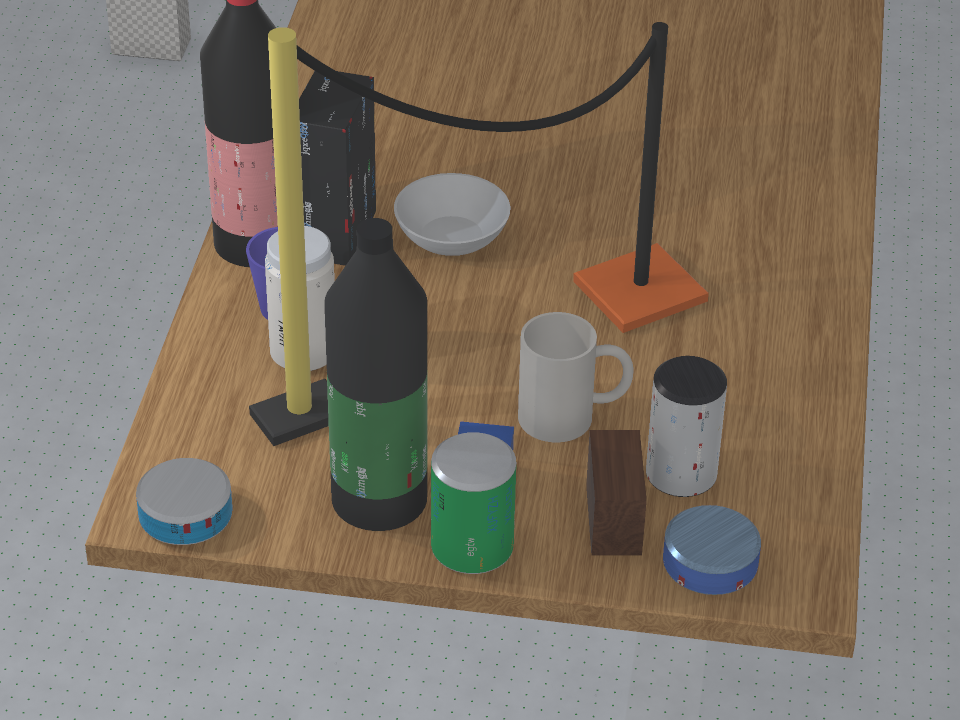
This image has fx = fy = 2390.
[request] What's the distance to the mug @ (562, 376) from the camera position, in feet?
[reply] 7 ft
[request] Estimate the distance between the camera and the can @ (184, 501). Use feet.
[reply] 7 ft
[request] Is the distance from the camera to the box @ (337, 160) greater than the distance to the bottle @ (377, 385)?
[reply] yes
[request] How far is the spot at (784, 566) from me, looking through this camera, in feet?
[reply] 7 ft
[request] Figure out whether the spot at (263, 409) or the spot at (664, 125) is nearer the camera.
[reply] the spot at (263, 409)
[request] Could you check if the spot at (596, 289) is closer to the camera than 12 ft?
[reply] yes
